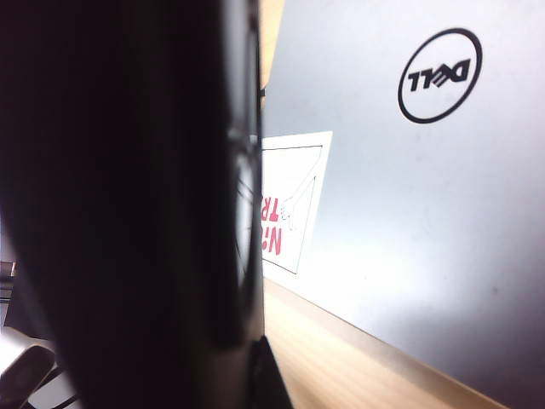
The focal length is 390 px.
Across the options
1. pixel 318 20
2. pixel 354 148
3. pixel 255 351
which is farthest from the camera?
pixel 318 20

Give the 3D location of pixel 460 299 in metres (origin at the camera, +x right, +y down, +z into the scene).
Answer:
(0.064, 0.034, 0.137)

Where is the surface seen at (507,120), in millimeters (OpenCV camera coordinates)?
(79, -28, 133)

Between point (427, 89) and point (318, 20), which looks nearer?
point (427, 89)

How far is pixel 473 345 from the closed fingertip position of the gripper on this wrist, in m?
0.083

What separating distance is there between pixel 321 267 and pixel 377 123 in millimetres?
79

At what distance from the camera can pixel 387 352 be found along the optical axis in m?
0.184

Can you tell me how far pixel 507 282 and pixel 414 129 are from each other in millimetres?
73

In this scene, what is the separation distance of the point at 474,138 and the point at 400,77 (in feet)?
0.175

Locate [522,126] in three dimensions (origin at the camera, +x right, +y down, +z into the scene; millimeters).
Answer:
(81, -25, 128)

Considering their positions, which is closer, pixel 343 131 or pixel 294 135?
pixel 343 131

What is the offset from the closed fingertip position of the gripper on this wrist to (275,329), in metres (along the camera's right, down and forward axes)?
(0.008, 0.050, 0.174)

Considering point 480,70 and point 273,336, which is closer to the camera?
point 480,70

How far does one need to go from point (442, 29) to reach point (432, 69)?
1.7 centimetres

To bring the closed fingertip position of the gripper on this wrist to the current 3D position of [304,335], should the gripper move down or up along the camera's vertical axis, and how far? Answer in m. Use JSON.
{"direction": "down", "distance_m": 0.045}

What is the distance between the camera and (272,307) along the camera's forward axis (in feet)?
0.911

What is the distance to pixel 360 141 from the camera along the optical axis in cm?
19.6

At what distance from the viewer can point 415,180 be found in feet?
0.531

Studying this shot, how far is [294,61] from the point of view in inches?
10.63

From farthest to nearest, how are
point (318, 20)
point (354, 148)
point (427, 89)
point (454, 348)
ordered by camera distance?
point (318, 20) → point (354, 148) → point (427, 89) → point (454, 348)

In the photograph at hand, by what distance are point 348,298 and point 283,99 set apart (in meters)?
0.153

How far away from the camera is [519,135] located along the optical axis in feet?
0.422

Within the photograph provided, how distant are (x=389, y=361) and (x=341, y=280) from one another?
0.042 metres

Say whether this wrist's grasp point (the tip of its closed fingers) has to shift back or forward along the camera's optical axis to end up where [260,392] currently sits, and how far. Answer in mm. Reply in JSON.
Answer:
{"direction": "back", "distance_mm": 18}

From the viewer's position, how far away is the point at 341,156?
8.17 inches

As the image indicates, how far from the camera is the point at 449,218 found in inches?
5.73

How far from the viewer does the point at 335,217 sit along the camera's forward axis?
20.2 cm
